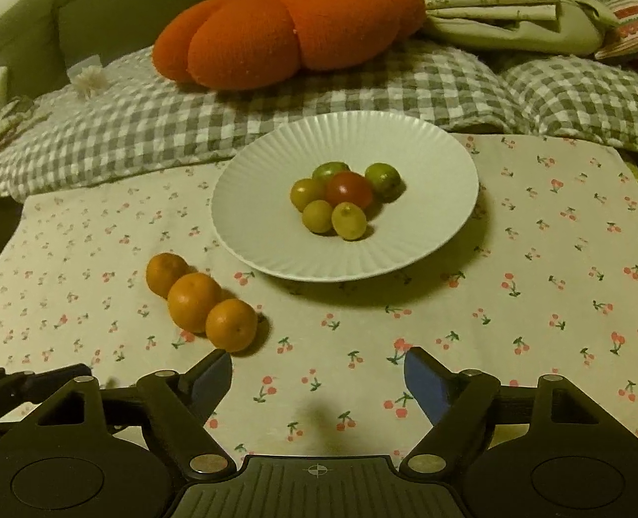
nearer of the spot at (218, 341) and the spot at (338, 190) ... The spot at (218, 341)
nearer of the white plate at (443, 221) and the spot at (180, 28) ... The white plate at (443, 221)
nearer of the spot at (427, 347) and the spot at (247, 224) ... The spot at (427, 347)
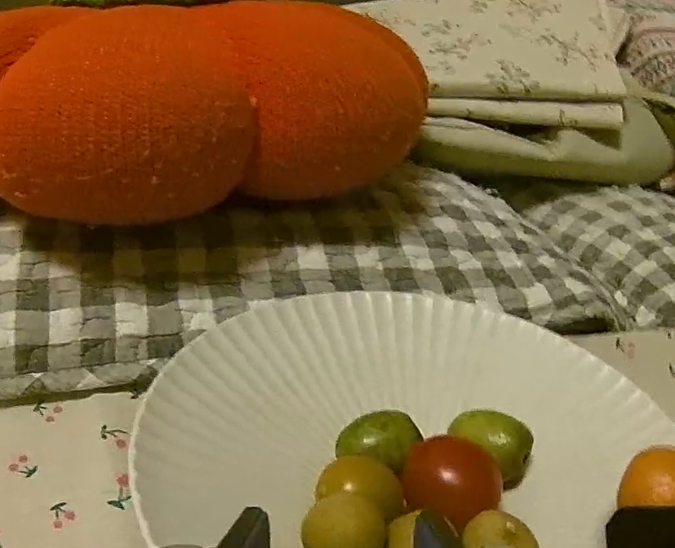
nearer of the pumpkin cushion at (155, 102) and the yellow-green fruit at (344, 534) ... The yellow-green fruit
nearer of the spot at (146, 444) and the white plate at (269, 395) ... The spot at (146, 444)
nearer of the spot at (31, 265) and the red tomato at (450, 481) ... The red tomato at (450, 481)
